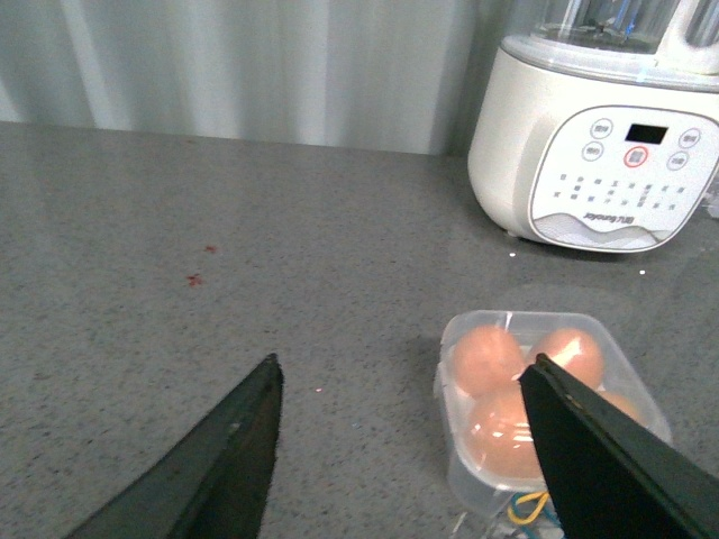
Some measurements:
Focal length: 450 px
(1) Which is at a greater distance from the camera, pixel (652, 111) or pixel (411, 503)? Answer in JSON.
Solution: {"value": "pixel (652, 111)"}
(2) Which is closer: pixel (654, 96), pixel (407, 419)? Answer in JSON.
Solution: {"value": "pixel (407, 419)"}
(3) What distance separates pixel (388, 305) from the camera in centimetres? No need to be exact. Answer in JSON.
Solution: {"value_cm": 37}
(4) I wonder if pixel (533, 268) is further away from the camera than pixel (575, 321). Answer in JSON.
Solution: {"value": true}
